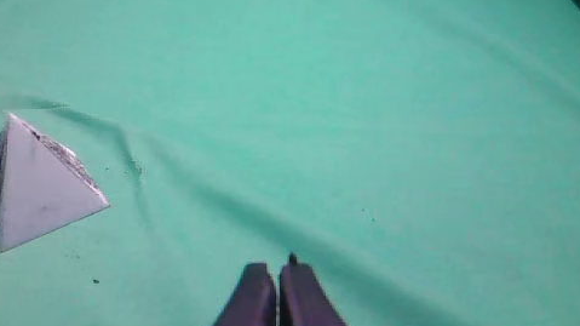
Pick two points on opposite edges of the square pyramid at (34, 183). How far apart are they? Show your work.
Real span: about 6.4 cm
Edges: (5, 119), (55, 229)
Span in the image = sqrt((55 - 5)^2 + (229 - 119)^2) = 121 px
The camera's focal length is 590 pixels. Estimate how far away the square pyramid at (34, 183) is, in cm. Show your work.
Distance = focal length * real span / span in the image = 590 * 6.4 / 121 = 31.2 cm
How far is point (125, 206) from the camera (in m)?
0.333
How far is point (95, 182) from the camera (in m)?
0.345
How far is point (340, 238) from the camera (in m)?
0.309
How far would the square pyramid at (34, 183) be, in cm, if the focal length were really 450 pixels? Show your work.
Distance = focal length * real span / span in the image = 450 * 6.4 / 121 = 23.8 cm
